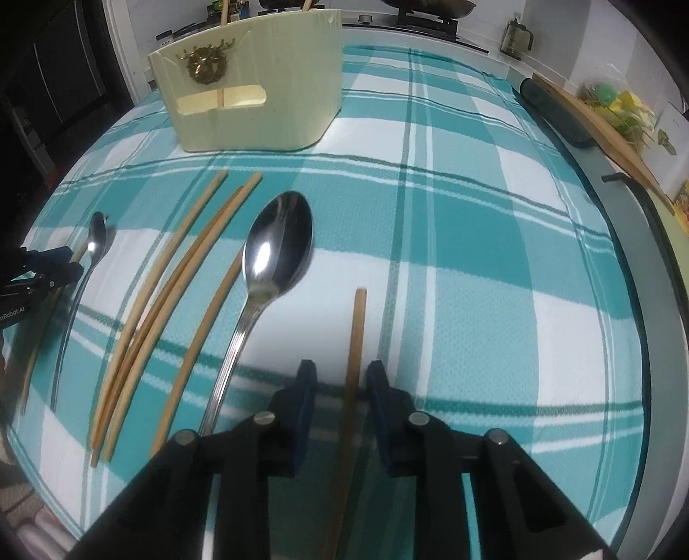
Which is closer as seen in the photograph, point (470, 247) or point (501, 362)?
point (501, 362)

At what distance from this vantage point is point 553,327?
0.131 m

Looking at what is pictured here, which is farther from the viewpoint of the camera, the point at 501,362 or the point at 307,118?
the point at 307,118

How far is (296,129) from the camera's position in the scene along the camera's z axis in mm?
182

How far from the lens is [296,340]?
13.2cm

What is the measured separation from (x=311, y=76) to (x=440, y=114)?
17.2 centimetres

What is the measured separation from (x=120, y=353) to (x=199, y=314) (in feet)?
0.212

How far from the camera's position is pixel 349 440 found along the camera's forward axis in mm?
111

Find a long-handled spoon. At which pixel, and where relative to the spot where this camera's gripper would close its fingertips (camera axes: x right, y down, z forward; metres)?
(275,250), offset (-0.035, -0.061, 0.005)

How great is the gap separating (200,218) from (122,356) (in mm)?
112

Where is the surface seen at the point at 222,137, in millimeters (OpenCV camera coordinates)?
(-107, -146, 192)

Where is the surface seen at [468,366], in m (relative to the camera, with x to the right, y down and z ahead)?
(0.067, 0.036, 0.124)

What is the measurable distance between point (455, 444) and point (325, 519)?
0.261 ft

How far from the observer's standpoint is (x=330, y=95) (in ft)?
0.637

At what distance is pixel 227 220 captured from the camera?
0.535ft

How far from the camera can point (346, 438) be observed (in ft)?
0.365

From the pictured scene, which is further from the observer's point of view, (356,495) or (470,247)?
(470,247)

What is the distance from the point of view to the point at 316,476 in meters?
0.103
